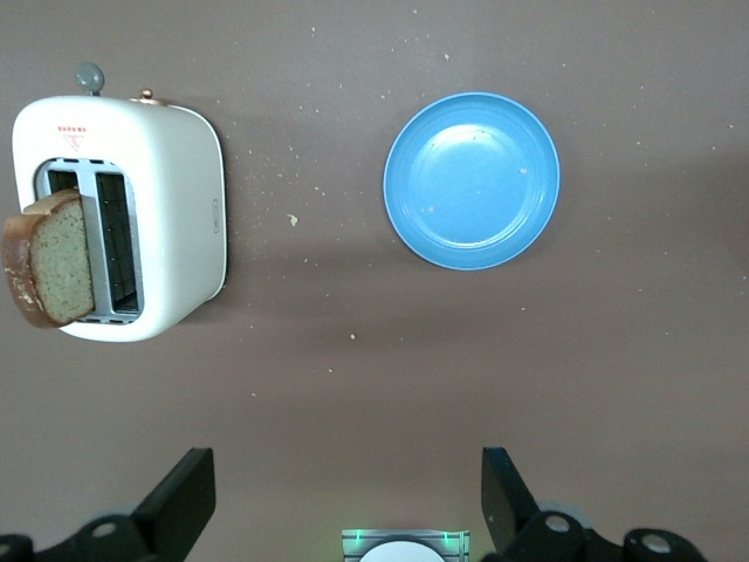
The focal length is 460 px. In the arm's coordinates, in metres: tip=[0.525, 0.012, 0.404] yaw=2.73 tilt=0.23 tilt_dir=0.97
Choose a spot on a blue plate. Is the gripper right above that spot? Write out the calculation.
Blue plate: pixel (472, 169)
Spot straight below the gripper: (384, 231)
Error right in the picture ~ 0.103 m
Error up in the picture ~ 0.073 m
Picture right, in the arm's axes = (cos(yaw), sin(yaw)) = (cos(2.73), sin(2.73)) = (-0.916, 0.400)
Picture up, in the arm's axes = (-sin(yaw), cos(yaw)) = (-0.400, -0.916)
Move = error right * picture right + error up * picture up = 0.103 * (-0.916, 0.400) + 0.073 * (-0.400, -0.916) = (-0.124, -0.026) m
Goal = tip + move = (0.525, 0.012) + (-0.124, -0.026) = (0.401, -0.014) m
Distance to move = sqrt((-0.124)**2 + (-0.026)**2) = 0.127 m
Lined up (within 0.02 m)? 0.127 >= 0.02, so no
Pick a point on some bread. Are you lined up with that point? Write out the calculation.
Bread: pixel (45, 251)
Spot straight below the gripper: (384, 231)
Error right in the picture ~ -0.260 m
Error up in the picture ~ 0.031 m (measured in the arm's xy plane; from this camera angle, the point appears below the landing spot)
Picture right, in the arm's axes = (cos(yaw), sin(yaw)) = (cos(2.73), sin(2.73)) = (-0.916, 0.400)
Picture up, in the arm's axes = (-sin(yaw), cos(yaw)) = (-0.400, -0.916)
Move = error right * picture right + error up * picture up = -0.260 * (-0.916, 0.400) + 0.031 * (-0.400, -0.916) = (0.226, -0.132) m
Goal = tip + move = (0.525, 0.012) + (0.226, -0.132) = (0.751, -0.120) m
Distance to move = sqrt(0.226**2 + (-0.132)**2) = 0.262 m
Lined up (within 0.02 m)? 0.262 >= 0.02, so no
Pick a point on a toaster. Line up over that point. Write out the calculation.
Toaster: pixel (142, 158)
Spot straight below the gripper: (384, 231)
Error right in the picture ~ -0.200 m
Error up in the picture ~ 0.097 m
Picture right, in the arm's axes = (cos(yaw), sin(yaw)) = (cos(2.73), sin(2.73)) = (-0.916, 0.400)
Picture up, in the arm's axes = (-sin(yaw), cos(yaw)) = (-0.400, -0.916)
Move = error right * picture right + error up * picture up = -0.200 * (-0.916, 0.400) + 0.097 * (-0.400, -0.916) = (0.144, -0.169) m
Goal = tip + move = (0.525, 0.012) + (0.144, -0.169) = (0.669, -0.157) m
Distance to move = sqrt(0.144**2 + (-0.169)**2) = 0.222 m
Lined up already (within 0.02 m)? 0.222 >= 0.02, so no
